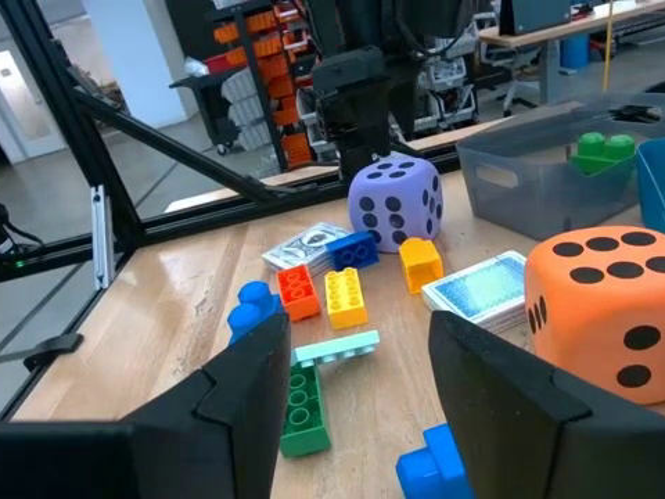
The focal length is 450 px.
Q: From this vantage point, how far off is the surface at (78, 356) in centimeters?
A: 45.1
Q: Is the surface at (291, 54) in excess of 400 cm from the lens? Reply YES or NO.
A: NO
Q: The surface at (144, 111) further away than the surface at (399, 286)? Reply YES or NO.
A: YES
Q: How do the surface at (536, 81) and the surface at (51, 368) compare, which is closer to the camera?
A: surface at (51, 368)
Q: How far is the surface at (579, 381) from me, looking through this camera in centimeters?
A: 7.0
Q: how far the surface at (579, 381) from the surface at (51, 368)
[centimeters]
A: 50.6
